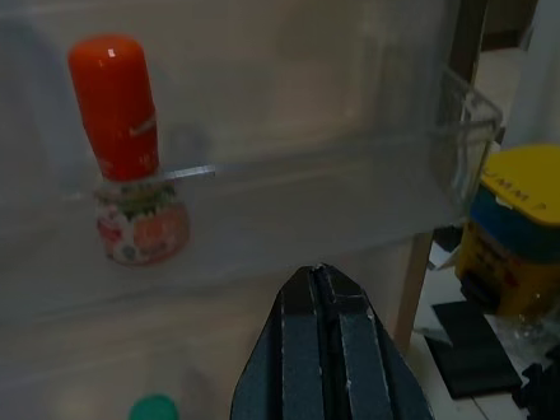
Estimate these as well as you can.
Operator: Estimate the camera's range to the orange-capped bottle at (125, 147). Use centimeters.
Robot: 20.3 cm, roughly.
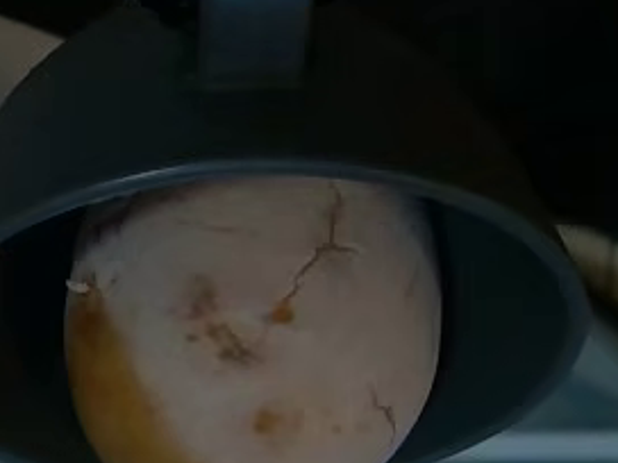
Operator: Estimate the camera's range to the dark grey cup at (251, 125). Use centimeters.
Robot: 8.4 cm, roughly.
